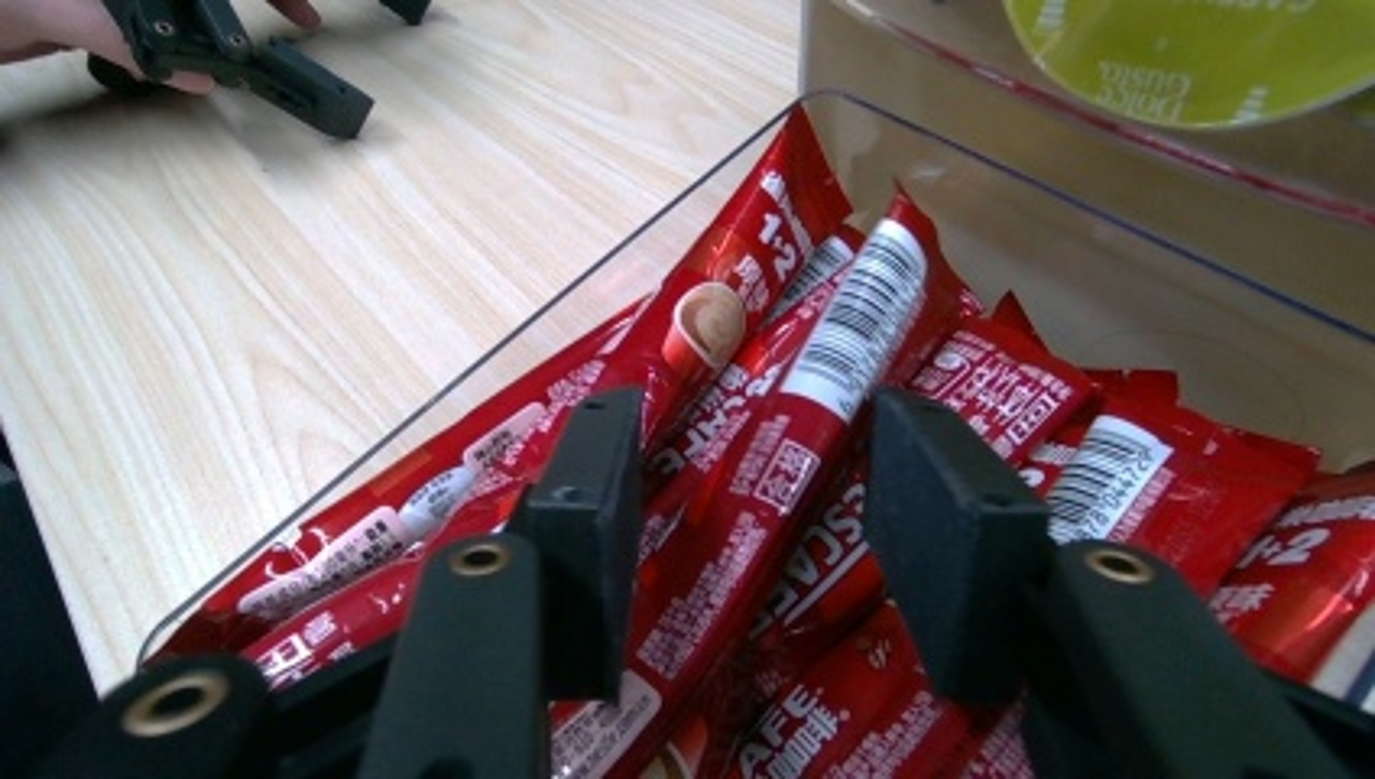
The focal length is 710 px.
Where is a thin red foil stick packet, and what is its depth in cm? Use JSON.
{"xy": [708, 576], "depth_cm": 9.6}
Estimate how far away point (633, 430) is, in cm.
8.5
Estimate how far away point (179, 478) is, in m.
0.20
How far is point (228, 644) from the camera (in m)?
0.10
